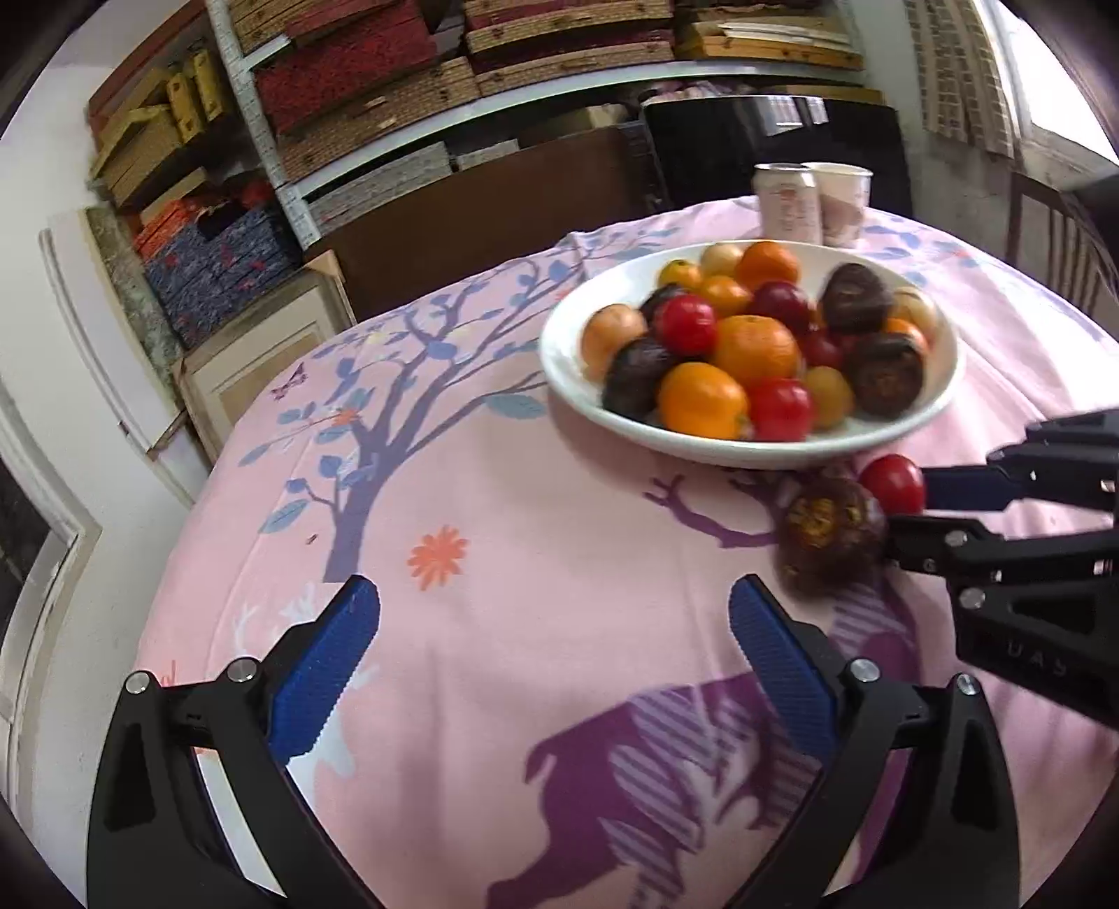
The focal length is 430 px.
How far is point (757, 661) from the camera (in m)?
0.091
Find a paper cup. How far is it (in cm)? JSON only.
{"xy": [845, 184], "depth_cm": 27.6}
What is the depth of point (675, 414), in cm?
17.2
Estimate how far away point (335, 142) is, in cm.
75.3
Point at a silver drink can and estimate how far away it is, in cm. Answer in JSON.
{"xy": [787, 191], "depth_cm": 29.3}
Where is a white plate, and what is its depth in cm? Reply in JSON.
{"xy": [627, 282], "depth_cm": 30.6}
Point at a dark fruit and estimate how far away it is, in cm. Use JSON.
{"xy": [638, 367], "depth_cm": 17.8}
